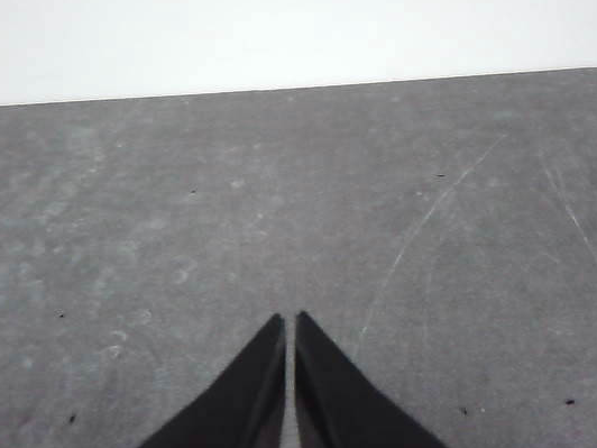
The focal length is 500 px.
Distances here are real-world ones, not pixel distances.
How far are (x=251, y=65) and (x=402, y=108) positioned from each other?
0.704 ft

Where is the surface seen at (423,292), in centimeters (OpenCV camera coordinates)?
(8.0, 4.4, 32.9)

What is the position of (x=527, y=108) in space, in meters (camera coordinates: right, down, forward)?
(0.268, -0.136, 0.598)

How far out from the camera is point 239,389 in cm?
8.7

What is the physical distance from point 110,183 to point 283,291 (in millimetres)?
240

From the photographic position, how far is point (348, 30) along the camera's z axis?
0.67 meters

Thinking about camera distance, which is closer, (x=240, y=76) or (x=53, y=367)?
(x=53, y=367)

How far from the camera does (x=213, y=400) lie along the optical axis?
83mm

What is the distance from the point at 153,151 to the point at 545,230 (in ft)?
1.26

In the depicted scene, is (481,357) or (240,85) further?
(240,85)

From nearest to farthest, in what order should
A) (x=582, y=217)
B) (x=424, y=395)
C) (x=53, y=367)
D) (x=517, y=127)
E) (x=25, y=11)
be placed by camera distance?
1. (x=424, y=395)
2. (x=53, y=367)
3. (x=582, y=217)
4. (x=517, y=127)
5. (x=25, y=11)

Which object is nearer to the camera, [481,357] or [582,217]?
[481,357]

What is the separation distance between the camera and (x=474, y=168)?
47.4cm

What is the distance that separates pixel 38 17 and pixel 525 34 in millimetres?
638

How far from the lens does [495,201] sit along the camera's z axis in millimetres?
423

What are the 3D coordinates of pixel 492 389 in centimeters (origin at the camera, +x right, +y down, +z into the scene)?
(9.9, 8.4, 26.5)

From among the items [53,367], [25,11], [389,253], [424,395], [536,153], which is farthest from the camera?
[25,11]

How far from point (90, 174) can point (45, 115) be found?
22.4 cm

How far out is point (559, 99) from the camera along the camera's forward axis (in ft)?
2.02

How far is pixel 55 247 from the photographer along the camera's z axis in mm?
391

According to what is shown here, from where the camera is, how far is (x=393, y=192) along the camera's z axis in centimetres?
44.3

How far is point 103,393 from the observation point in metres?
0.27

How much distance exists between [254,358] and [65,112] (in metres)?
0.66
